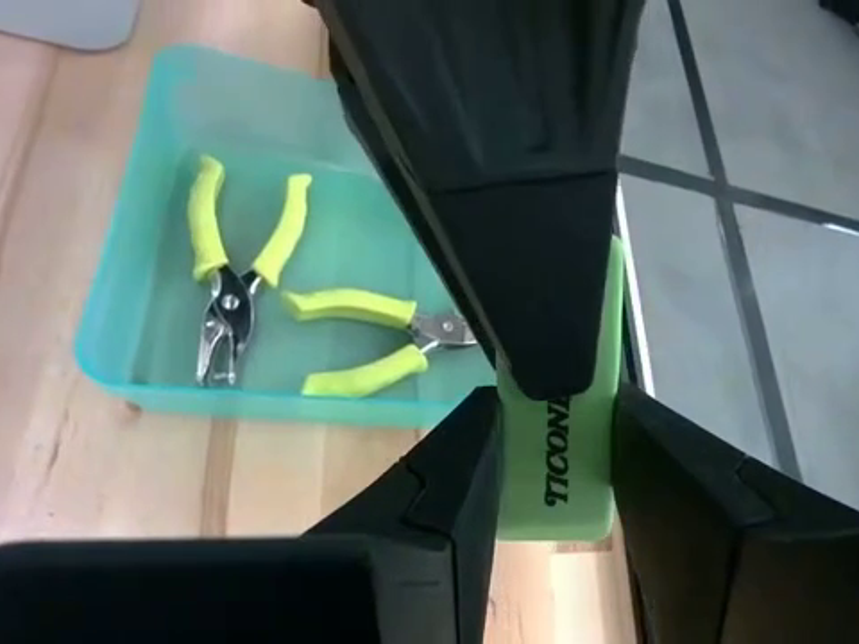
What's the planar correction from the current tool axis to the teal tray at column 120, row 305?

19.1 cm left and 3.3 cm down.

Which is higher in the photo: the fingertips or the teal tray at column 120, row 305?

The teal tray at column 120, row 305.

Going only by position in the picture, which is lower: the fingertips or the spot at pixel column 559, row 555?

The spot at pixel column 559, row 555.

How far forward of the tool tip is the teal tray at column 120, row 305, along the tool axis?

15.9 cm.

